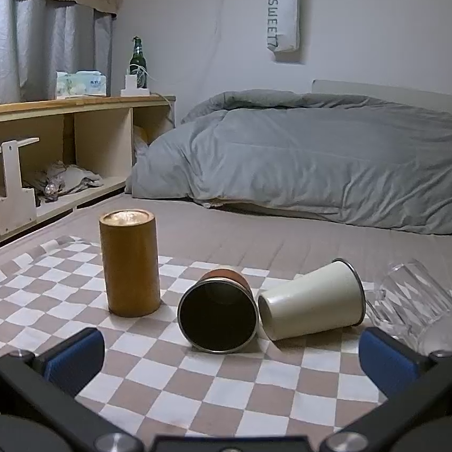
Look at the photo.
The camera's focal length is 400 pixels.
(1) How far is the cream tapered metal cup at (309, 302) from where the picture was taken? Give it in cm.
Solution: 42 cm.
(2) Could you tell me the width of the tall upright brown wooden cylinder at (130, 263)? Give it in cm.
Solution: 7 cm.
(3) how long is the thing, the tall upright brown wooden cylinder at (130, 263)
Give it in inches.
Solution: 5 in.
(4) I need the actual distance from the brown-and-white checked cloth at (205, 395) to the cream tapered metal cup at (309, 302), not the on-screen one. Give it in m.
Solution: 0.15 m.
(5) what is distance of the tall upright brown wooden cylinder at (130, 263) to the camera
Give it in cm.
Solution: 46 cm.
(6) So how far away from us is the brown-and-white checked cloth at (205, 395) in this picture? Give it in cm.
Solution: 35 cm.
